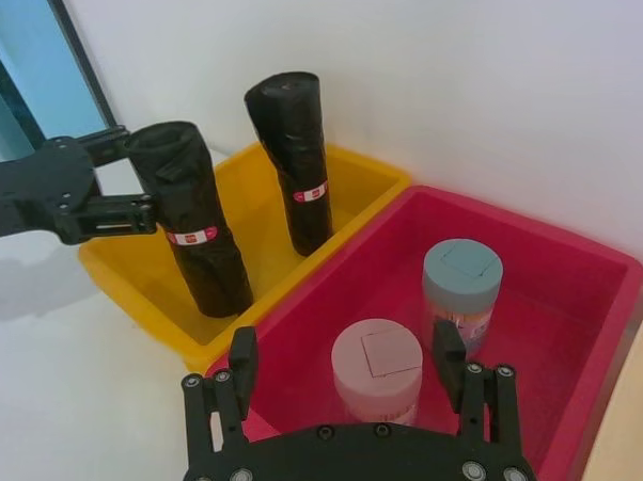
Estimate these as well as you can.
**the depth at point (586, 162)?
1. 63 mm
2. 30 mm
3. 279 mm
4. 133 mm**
3. 279 mm

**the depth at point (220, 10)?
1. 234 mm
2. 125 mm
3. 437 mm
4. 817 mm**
3. 437 mm

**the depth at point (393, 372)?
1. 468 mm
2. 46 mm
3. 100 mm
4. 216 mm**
4. 216 mm

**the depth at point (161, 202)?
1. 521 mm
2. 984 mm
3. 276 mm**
3. 276 mm

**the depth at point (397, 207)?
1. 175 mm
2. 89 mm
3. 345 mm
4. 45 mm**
3. 345 mm

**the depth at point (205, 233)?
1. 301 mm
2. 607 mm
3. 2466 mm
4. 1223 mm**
1. 301 mm

